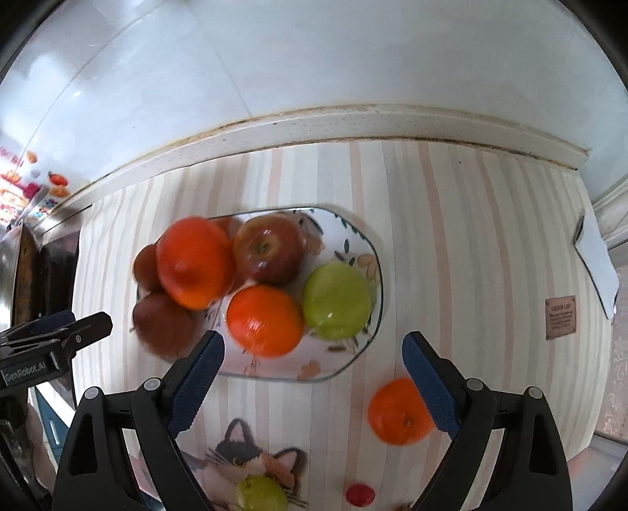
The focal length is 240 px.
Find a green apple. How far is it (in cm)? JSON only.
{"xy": [336, 298], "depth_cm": 16.8}
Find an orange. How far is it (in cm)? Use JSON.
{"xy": [265, 318], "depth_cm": 17.0}
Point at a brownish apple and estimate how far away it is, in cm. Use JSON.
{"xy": [269, 243], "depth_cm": 18.3}
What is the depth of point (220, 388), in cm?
22.6
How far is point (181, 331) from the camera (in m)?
0.205
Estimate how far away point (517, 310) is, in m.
0.188
